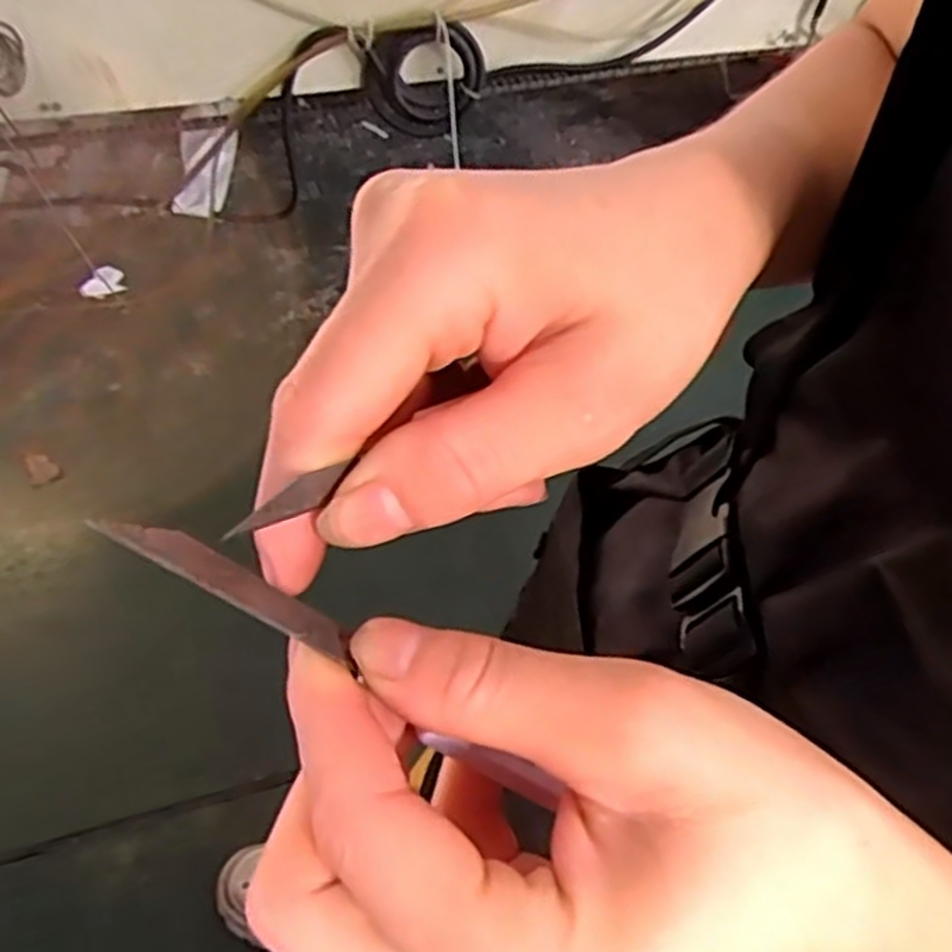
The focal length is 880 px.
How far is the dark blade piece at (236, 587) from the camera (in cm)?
15.1
